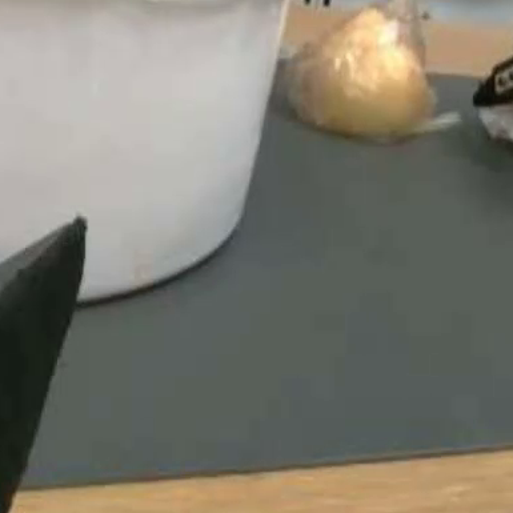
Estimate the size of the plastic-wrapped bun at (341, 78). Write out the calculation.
True span ≈ 9.0 cm
Edges: (289, 88), (424, 63)
Span in the image = √((424 − 289)² + (88 − 63)²) = 137 px
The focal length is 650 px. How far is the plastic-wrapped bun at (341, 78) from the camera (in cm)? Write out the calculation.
Depth = focal length × true span ÷ span in the image = 650 × 9.0 ÷ 137 = 42.7 cm
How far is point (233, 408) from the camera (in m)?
0.238
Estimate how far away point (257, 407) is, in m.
0.240
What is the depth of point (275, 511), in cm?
20.7
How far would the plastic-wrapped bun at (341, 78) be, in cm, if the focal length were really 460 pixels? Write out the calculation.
Depth = focal length × true span ÷ span in the image = 460 × 9.0 ÷ 137 = 30.2 cm
